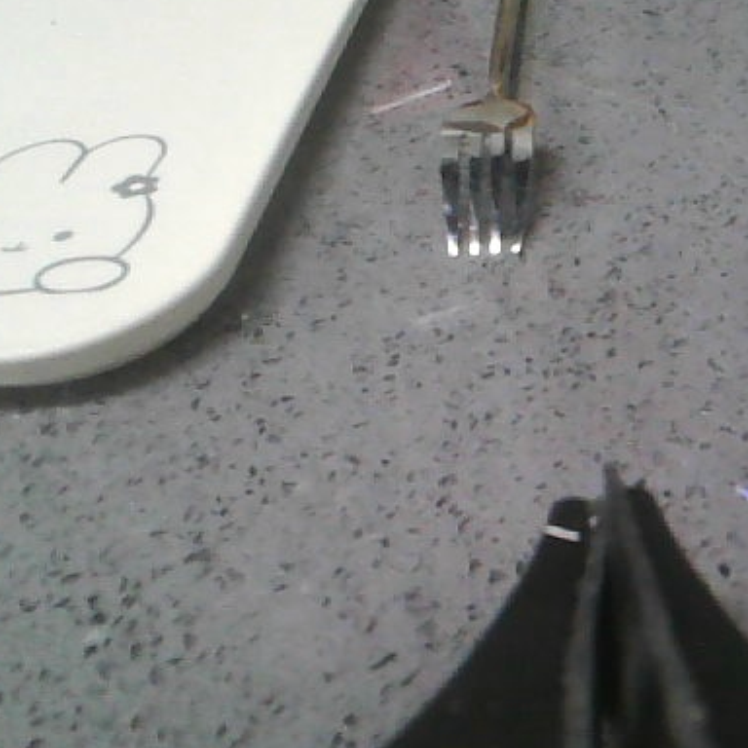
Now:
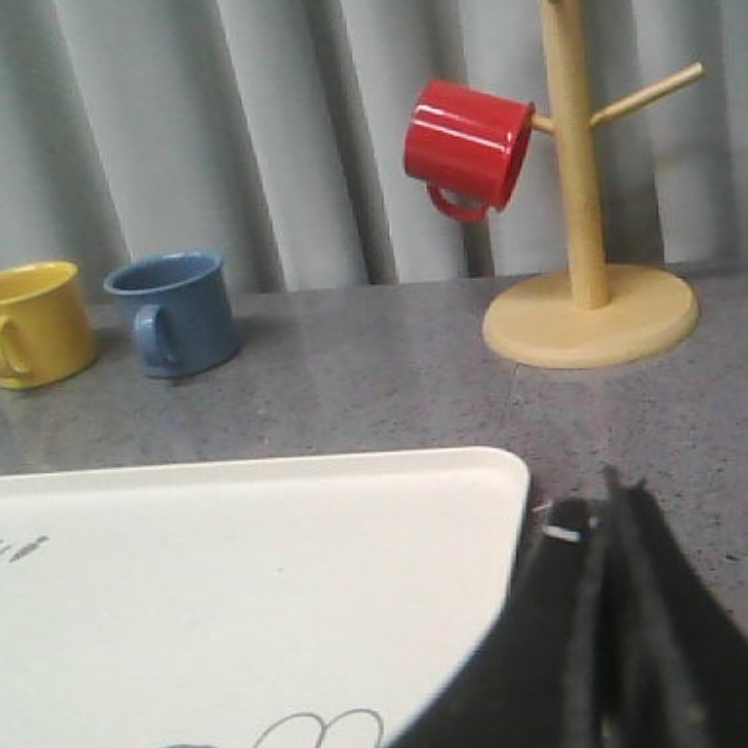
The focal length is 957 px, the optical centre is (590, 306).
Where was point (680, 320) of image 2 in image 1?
out of view
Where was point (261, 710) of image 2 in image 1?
[4, 137]
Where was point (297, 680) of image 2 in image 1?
[57, 113]
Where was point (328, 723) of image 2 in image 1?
[92, 147]
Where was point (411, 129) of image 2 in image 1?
out of view
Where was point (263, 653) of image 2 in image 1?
[16, 90]
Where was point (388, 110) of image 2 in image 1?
out of view
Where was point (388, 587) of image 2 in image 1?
[195, 35]
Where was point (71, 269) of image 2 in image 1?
out of view
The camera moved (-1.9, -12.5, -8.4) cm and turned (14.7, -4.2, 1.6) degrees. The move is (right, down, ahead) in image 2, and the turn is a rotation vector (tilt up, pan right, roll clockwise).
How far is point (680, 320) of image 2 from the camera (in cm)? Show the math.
In image 1: out of view, so can't triangulate
Estimated depth ≈ 62.2 cm
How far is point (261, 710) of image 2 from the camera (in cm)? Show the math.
In image 1: (4, 137)
Lens distortion: small
Corrected for the turn = (4, 137) rotated by (-14.7, 4.2, -1.6) degrees = (101, 401)
Disparity in y = 401 - 710 = -309 px
Pixels from centre = 401 - 306 = 95 px
Depth = (focal length × move down - pixels from centre × move ahead) / disparity = (957 × (-12.5) - 95 × (-8.4)) / (-309) = (-11962.5 - (-798)) / (-309) = -11164.5 / (-309) = 36.1 cm
